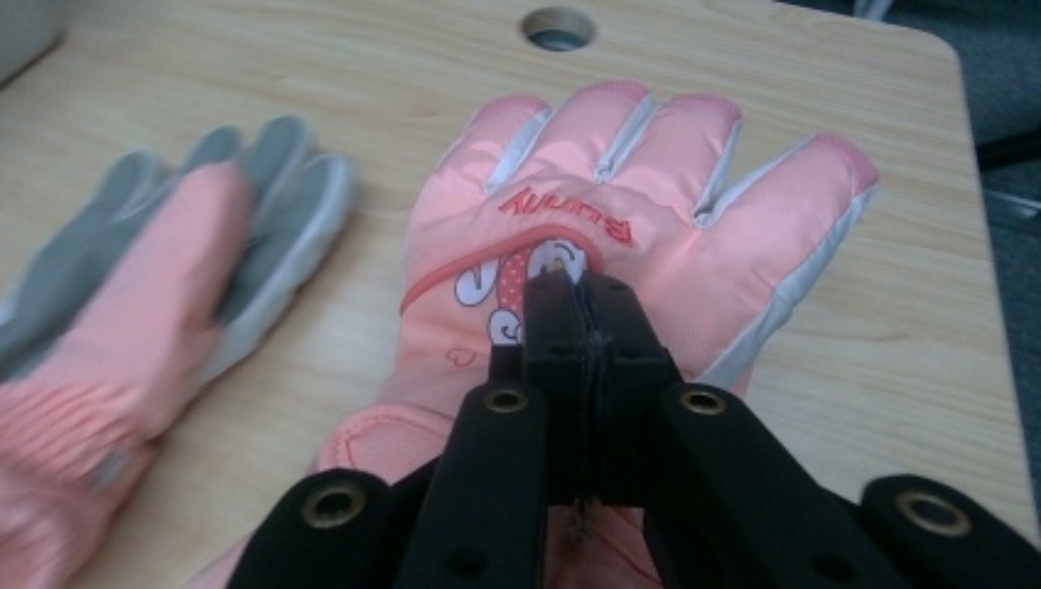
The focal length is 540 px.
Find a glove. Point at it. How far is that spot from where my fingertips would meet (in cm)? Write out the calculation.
Where the fingertips would meet: pixel (561, 325), depth ≈ 11.2 cm
Glove: pixel (190, 295), depth ≈ 18.6 cm
Ahead = object depth − fingertip depth = 18.6 − 11.2 = 7.4 cm
Right of the fingertips ≈ -12.4 cm
Down from the fingertips ≈ -0.6 cm
Distance = √(ahead² + right² + down²) = √(7.4² + (-12.4)² + (-0.6)²) = 14.5 cm
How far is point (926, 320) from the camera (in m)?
0.239
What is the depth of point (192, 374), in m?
0.193
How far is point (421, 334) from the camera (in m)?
0.161
